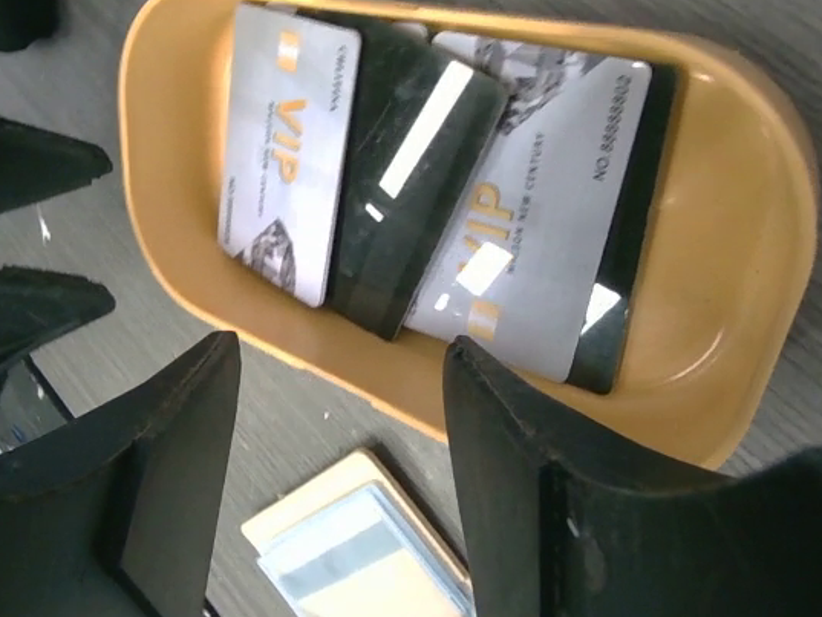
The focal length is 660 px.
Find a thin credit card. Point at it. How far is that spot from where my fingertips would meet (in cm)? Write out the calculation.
Where the fingertips would meet: at (336, 347), depth: about 14.9 cm
Thin credit card: at (293, 52), depth: about 19.2 cm
Ahead = object depth - fingertip depth = 19.2 - 14.9 = 4.3 cm
Right of the fingertips: about -1.4 cm
Down from the fingertips: about -8.0 cm
Straight-line distance = sqrt(ahead^2 + right^2 + down^2) = sqrt(4.3^2 + (-1.4)^2 + (-8.0)^2) = 9.2 cm
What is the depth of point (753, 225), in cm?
14.6
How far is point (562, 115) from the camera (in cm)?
15.7
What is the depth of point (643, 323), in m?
0.17
